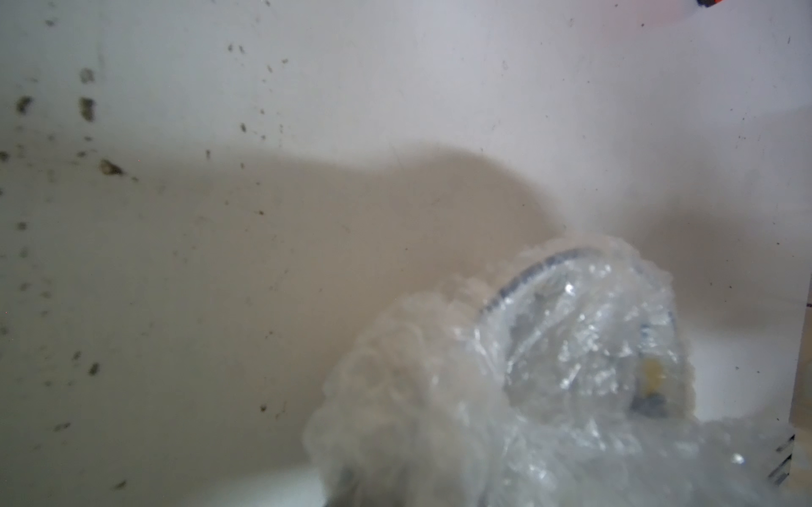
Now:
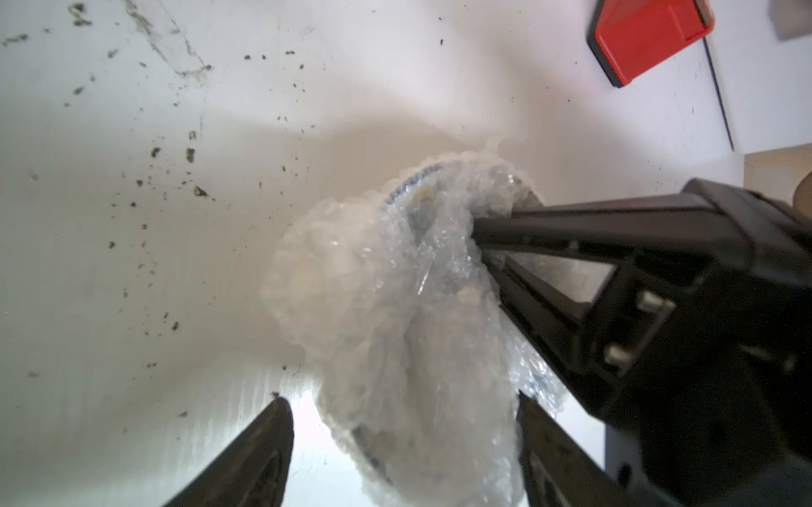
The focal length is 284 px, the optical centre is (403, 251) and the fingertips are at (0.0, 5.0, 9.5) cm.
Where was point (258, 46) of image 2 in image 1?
out of view
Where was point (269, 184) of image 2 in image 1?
[222, 153]
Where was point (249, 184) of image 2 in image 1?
[190, 153]
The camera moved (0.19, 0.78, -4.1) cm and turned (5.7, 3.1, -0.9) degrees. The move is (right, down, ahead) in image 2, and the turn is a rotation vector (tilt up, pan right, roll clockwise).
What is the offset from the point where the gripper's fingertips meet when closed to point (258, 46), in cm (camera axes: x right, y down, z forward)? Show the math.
In image 1: out of view, so can't triangulate
Estimated depth ≈ 11.8 cm
Right of the camera ≈ -6.1 cm
Down from the camera ≈ -8.0 cm
Offset = (right, down, depth) - fingertips = (-6.1, -8.0, 11.8) - (0.0, 5.0, 9.5) = (-6.1, -13.0, 2.3) cm
Between the fingers? no
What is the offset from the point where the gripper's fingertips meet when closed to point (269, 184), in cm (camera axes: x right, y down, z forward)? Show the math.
In image 1: (222, 153)
Lens distortion: small
Without the rotation = (222, 153) rotated by (-5.7, -3.1, 0.9) degrees = (207, 178)
Shift in x = 207 - 269 = -62 px
Pixels from centre = 207 - 403 = -196 px
Depth = (focal length · move right - pixels from centre · move ahead) / shift = (284 · 0.19 - (-196) · (-4.1)) / (-62) = (53.96 - 803.6) / (-62) = -749.64 / (-62) = 12.1 cm
Right of the camera ≈ -5.7 cm
Down from the camera ≈ -2.7 cm
Offset = (right, down, depth) - fingertips = (-5.7, -2.7, 12.1) - (0.0, 5.0, 9.5) = (-5.7, -7.7, 2.6) cm
Between the fingers? no
